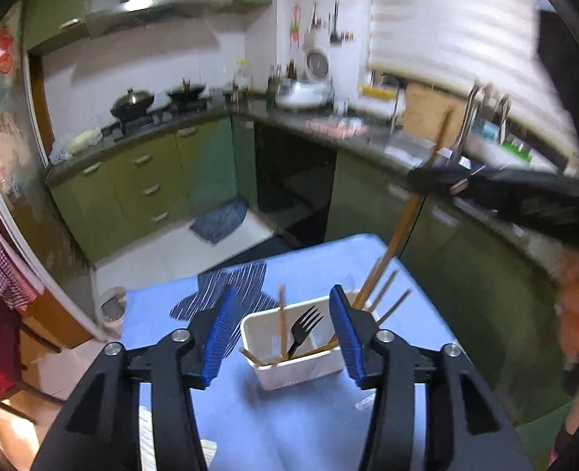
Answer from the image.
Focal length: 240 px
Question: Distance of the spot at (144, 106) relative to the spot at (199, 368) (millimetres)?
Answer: Roughly 1631 millimeters in a straight line.

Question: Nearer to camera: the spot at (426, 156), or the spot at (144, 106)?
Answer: Looks like the spot at (426, 156).

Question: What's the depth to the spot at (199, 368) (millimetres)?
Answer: It's roughly 61 millimeters from the lens.

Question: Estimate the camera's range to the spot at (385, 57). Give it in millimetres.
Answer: Looks like 1019 millimeters.

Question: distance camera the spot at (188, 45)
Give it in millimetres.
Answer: Its depth is about 1285 millimeters.

